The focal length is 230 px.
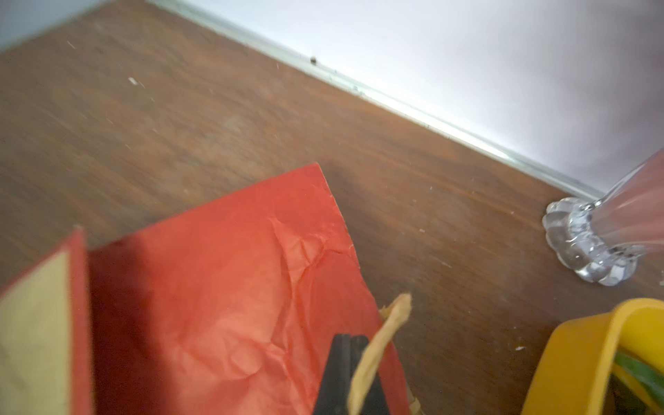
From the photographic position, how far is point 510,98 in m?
0.262

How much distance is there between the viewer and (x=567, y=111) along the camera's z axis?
24.5 cm

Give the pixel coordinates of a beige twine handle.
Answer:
[381,338]

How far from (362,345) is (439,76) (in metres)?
0.297

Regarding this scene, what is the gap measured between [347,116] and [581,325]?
0.981 ft

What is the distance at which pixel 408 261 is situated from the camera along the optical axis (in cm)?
22.7

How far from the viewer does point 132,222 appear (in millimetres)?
208

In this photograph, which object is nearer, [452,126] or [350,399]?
[350,399]

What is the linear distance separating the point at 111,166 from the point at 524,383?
0.419m

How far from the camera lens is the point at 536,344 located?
8.11 inches

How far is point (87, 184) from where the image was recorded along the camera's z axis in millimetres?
219

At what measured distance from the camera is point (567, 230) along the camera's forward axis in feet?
0.828

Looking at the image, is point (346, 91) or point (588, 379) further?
point (346, 91)

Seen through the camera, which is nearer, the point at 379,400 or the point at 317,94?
the point at 379,400

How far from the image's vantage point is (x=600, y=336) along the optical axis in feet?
0.512

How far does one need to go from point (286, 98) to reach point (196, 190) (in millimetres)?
164

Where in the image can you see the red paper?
(215,287)

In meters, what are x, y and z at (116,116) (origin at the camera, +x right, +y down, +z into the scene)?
(-0.251, -0.096, 0.260)

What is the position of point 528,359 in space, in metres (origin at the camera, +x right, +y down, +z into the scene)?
(0.162, 0.121, 0.199)
